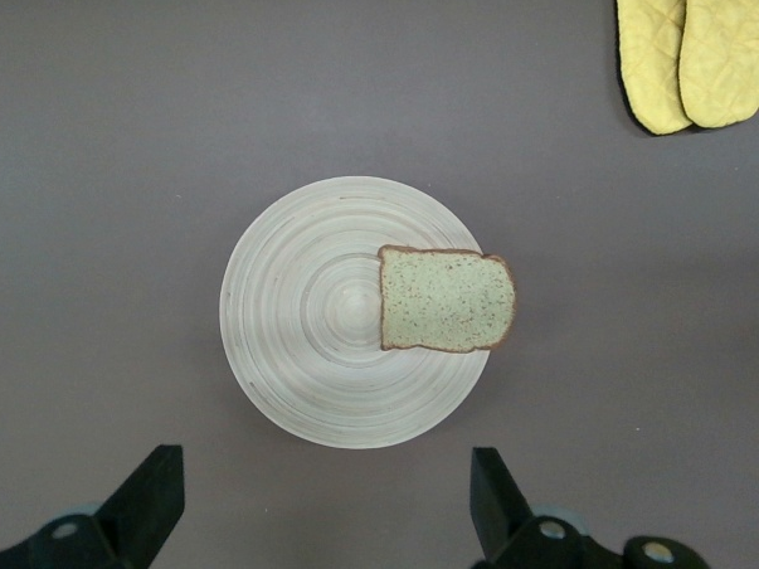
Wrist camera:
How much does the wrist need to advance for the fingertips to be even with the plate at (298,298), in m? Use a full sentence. Projected onto the approach axis, the distance from the fingertips to the plate at (298,298) comes to 0.386 metres.
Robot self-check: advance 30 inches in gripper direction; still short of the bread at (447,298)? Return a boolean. false
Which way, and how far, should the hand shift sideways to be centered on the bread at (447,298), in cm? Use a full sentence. The sideways correction needed to align the end effector with the bread at (447,298) is 10.2 centimetres right.
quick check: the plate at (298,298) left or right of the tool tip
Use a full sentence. To line up with the plate at (298,298), the gripper must shift left.
